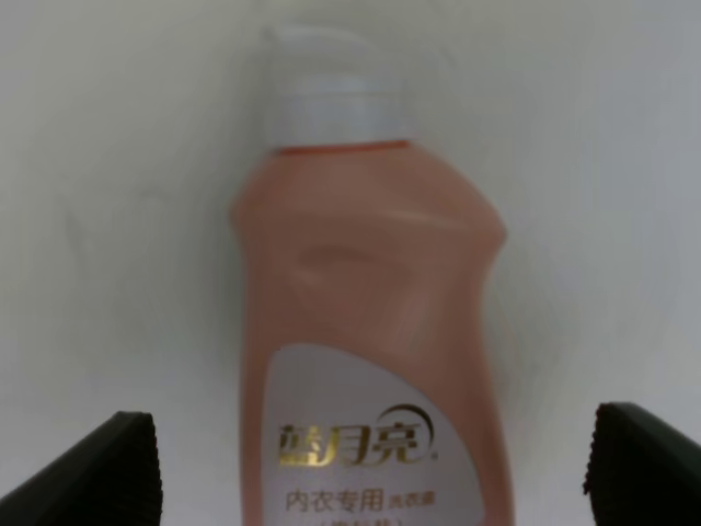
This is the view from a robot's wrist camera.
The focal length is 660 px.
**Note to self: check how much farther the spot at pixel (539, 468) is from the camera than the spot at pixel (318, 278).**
0.033 m.

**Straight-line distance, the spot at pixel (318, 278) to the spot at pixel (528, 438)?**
0.066 m.

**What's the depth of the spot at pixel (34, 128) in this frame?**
0.137 m.

